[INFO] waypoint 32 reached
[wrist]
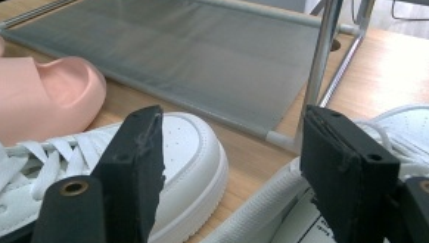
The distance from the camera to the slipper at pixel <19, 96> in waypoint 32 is 26.0 cm.
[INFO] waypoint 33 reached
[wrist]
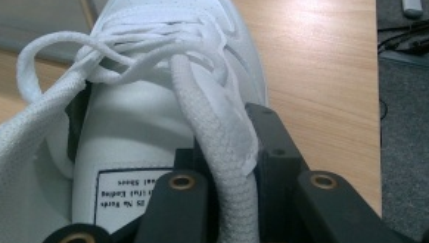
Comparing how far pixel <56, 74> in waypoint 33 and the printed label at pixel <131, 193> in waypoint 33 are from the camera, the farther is pixel <56, 74> in waypoint 33.
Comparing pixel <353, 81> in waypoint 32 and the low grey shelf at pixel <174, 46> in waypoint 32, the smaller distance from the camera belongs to pixel <353, 81> in waypoint 32.
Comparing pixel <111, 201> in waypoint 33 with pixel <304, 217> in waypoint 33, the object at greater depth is pixel <111, 201> in waypoint 33.
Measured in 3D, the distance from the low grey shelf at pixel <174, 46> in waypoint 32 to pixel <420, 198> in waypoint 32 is 39.0 cm.
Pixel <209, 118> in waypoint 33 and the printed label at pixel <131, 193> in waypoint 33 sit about 3.4 cm from each other.
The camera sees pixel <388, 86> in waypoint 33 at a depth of 110.6 cm.
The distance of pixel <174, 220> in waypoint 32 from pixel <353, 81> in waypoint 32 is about 26.8 cm.
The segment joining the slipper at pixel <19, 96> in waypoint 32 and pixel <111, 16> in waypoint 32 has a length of 28.2 cm.
